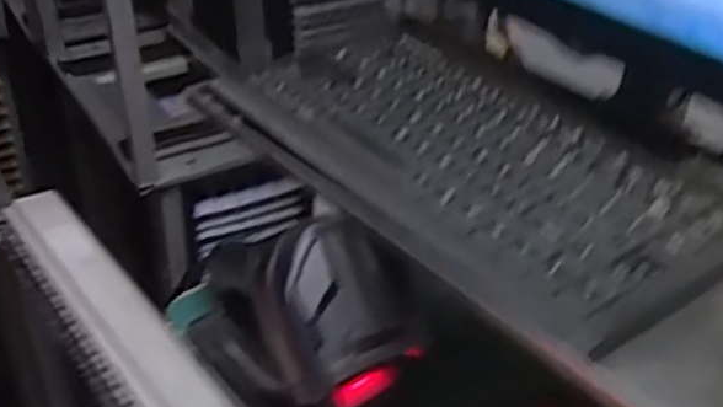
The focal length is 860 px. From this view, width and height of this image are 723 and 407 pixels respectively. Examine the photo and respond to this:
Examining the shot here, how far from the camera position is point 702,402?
0.328 metres

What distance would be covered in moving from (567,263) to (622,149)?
4.16 inches

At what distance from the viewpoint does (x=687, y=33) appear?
39.0cm

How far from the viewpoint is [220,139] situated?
82.3 centimetres

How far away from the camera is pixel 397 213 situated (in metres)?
0.428

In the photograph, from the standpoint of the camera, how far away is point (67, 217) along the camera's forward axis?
2.157 feet

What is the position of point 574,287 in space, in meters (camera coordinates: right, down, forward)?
(0.092, 0.036, 0.369)

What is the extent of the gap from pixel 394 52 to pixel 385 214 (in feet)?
0.486

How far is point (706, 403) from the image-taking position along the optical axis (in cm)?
32.8

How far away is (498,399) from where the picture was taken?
47.8 cm

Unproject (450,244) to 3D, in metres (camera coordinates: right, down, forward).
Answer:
(0.042, 0.019, 0.398)

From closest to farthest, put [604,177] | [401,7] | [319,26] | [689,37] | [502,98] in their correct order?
[689,37]
[604,177]
[502,98]
[401,7]
[319,26]

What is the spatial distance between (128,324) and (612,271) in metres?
0.335

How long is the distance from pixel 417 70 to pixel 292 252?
0.547ft

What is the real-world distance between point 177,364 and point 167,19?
48.6 centimetres

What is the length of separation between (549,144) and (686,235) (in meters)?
0.093

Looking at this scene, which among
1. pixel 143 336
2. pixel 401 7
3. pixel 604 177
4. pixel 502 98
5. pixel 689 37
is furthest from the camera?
pixel 401 7

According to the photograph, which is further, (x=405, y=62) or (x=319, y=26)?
(x=319, y=26)

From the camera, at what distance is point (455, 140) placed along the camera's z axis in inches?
18.13

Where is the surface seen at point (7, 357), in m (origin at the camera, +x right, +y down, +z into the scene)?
(-0.487, 0.212, 1.179)

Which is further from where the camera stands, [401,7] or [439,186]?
[401,7]

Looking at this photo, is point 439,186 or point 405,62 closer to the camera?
point 439,186

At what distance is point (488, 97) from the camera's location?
498 mm
